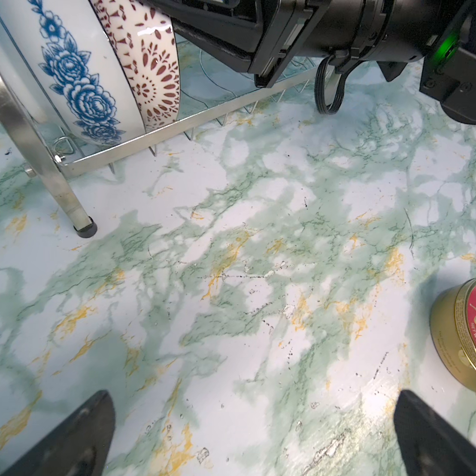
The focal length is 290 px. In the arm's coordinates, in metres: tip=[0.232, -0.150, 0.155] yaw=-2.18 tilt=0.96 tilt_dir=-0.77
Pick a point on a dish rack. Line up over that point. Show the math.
Dish rack: pixel (47, 159)
Going straight down, the gripper lands at: (207, 402)
Error right in the image ≈ -0.112 m
Error up in the image ≈ 0.122 m
Image right, in the arm's axes = (cos(yaw), sin(yaw)) = (cos(-2.18), sin(-2.18)) = (-0.572, -0.820)
Image up, in the arm's axes = (-sin(yaw), cos(yaw)) = (0.820, -0.572)
Move = error right * image right + error up * image up = -0.112 * (-0.572, -0.820) + 0.122 * (0.820, -0.572) = (0.164, 0.022) m
Target = tip + move = (0.232, -0.150) + (0.164, 0.022) = (0.396, -0.128) m
Length of the move = sqrt(0.164^2 + 0.022^2) = 0.165 m
Already lined up (within 0.02 m)? 0.165 >= 0.02, so no
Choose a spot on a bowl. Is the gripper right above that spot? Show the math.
Bowl: pixel (68, 52)
Going straight down, the gripper lands at: (207, 402)
Error right in the image ≈ -0.097 m
Error up in the image ≈ 0.156 m
Image right, in the arm's axes = (cos(yaw), sin(yaw)) = (cos(-2.18), sin(-2.18)) = (-0.572, -0.820)
Image up, in the arm's axes = (-sin(yaw), cos(yaw)) = (0.820, -0.572)
Move = error right * image right + error up * image up = -0.097 * (-0.572, -0.820) + 0.156 * (0.820, -0.572) = (0.183, -0.010) m
Target = tip + move = (0.232, -0.150) + (0.183, -0.010) = (0.415, -0.160) m
Length of the move = sqrt(0.183^2 + (-0.010)^2) = 0.183 m
Lined up (within 0.02 m)? 0.183 >= 0.02, so no
